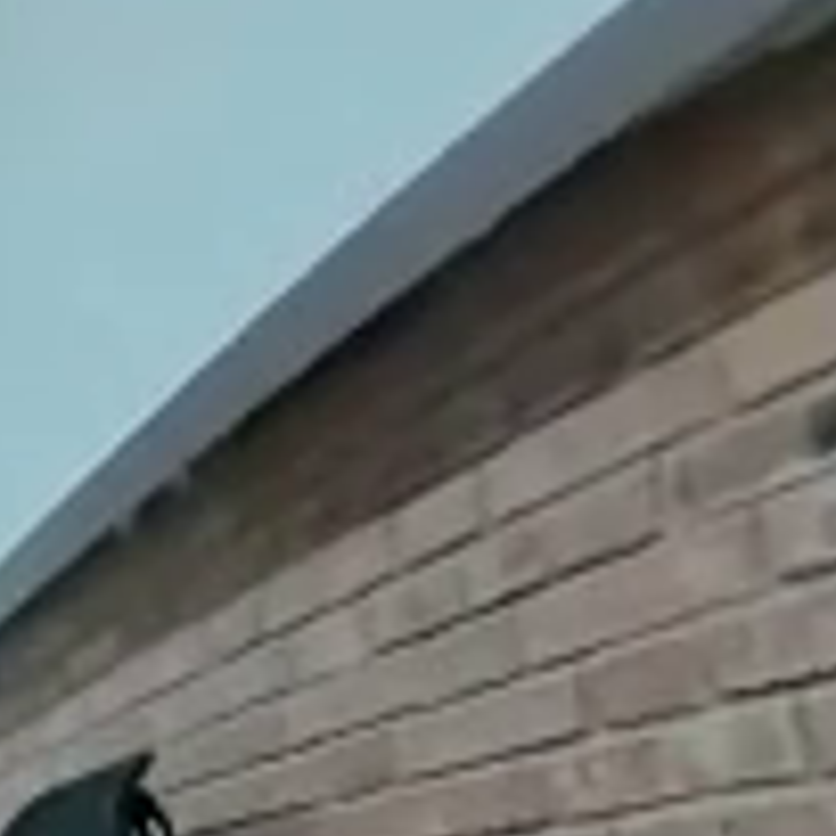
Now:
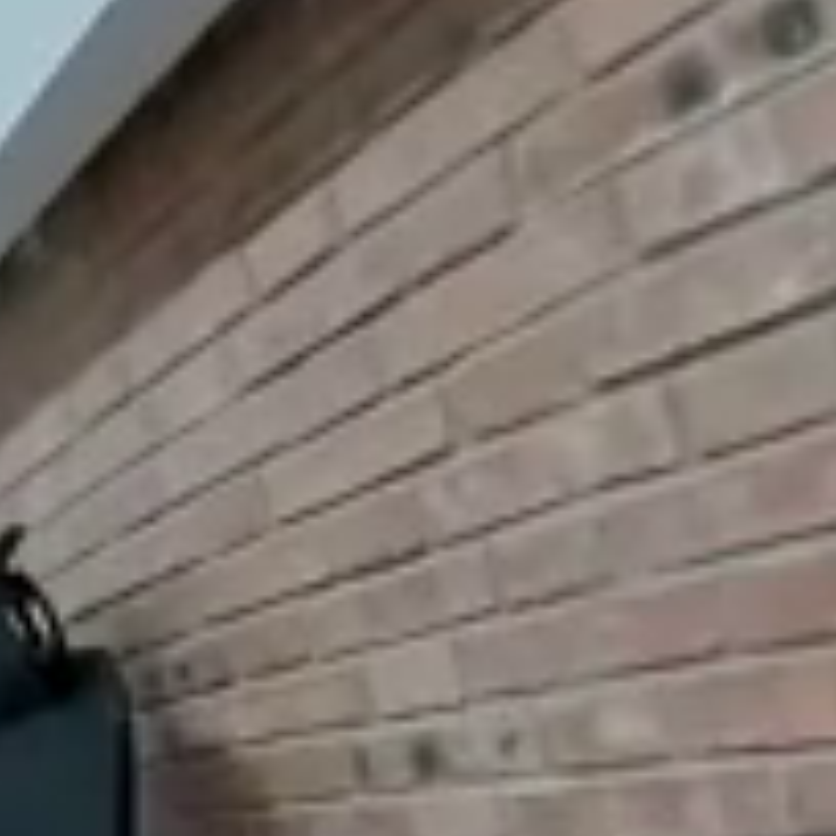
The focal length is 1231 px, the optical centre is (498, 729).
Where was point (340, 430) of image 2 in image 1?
[472, 701]
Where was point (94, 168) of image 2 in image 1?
[250, 424]
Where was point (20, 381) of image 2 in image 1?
[156, 605]
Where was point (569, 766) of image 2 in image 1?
out of view
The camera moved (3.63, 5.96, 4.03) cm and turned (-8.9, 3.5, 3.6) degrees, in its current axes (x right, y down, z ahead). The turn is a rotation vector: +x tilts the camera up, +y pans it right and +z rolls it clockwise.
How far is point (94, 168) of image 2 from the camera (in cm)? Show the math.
Match in image 1: (250, 424)
Lens distortion: too large to triangulate
Depth by eye ~ 109.0 cm
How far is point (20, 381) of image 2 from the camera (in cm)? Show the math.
Match in image 1: (156, 605)
Lens distortion: too large to triangulate
Depth by eye ~ 131.5 cm
